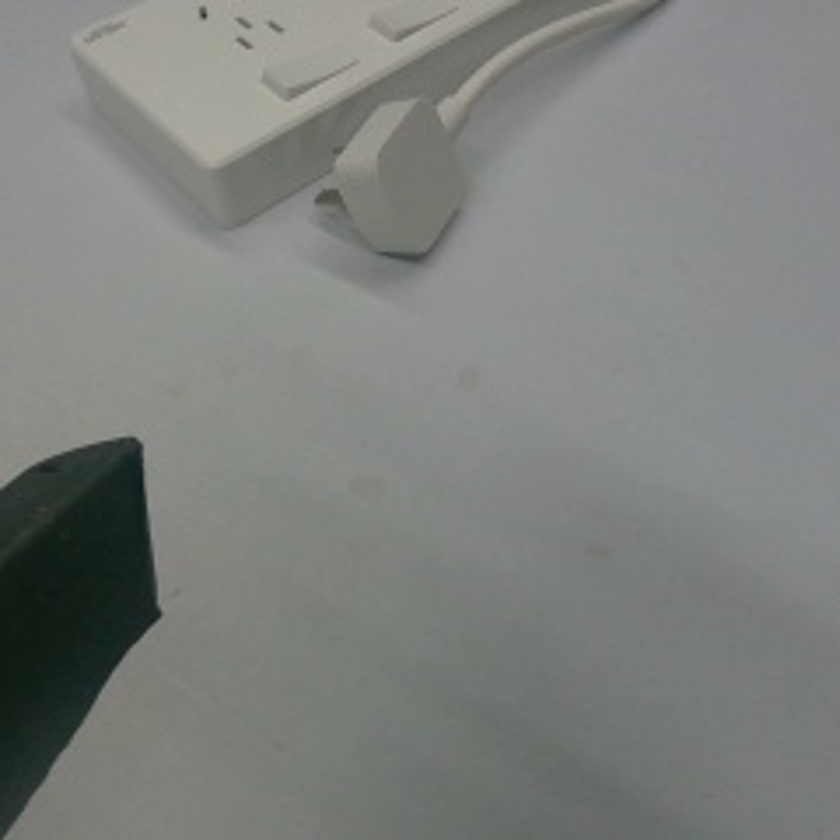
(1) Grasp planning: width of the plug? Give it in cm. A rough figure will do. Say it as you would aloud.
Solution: four centimetres
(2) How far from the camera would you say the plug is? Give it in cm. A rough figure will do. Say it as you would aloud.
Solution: twenty-one centimetres
